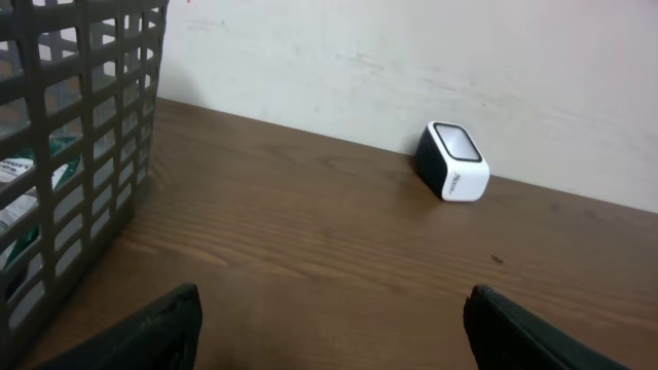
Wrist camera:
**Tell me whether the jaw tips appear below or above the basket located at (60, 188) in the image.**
below

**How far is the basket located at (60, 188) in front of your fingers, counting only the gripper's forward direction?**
90 millimetres

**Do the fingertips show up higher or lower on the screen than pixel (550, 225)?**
lower

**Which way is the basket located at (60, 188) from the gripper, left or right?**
left

